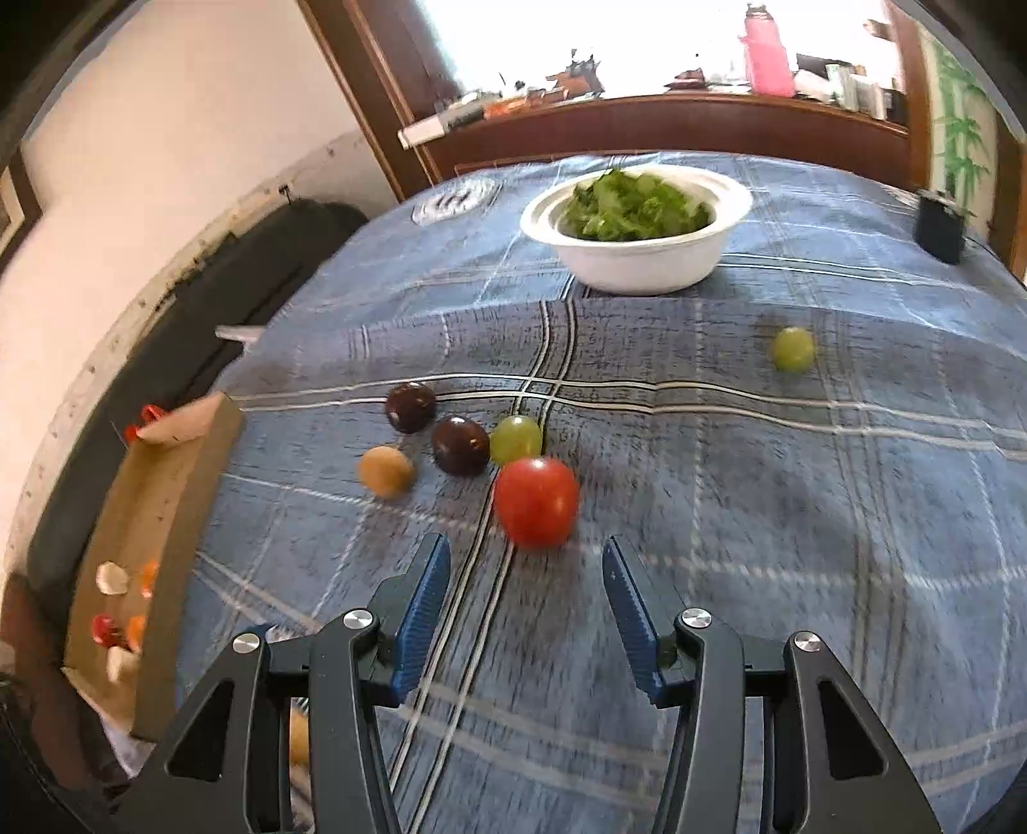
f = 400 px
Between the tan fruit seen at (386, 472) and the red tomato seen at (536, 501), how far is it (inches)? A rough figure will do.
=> About 3 inches apart.
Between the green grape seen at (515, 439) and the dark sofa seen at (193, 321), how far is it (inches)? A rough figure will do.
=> About 48 inches apart.
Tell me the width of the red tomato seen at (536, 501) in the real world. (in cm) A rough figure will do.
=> About 3 centimetres, judging by the image.
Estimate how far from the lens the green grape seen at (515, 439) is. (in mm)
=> Roughly 167 millimetres from the viewpoint.
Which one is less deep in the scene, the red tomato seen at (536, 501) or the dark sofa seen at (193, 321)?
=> The red tomato is nearer.
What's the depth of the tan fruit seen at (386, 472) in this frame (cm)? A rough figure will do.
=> The depth is 18 centimetres.
